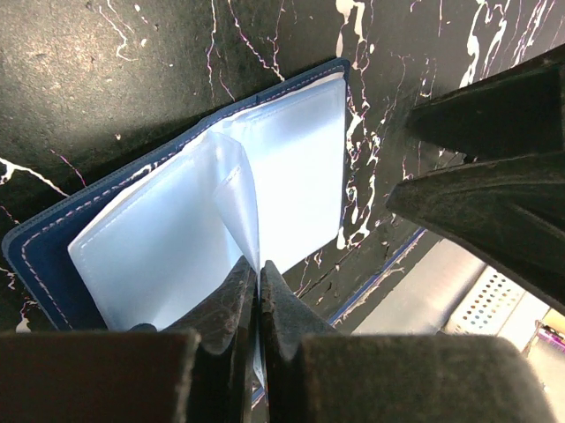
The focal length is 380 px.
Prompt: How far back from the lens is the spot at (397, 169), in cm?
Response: I'd say 28 centimetres.

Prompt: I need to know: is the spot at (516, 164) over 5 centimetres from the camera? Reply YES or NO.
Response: YES.

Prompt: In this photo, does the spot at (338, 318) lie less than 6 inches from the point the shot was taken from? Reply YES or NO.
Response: NO.

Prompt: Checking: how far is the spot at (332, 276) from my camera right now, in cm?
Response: Somewhere near 29 centimetres.

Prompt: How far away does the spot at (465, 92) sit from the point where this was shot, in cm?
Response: Its depth is about 15 centimetres.

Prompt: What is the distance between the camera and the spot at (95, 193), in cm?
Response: About 11 centimetres.

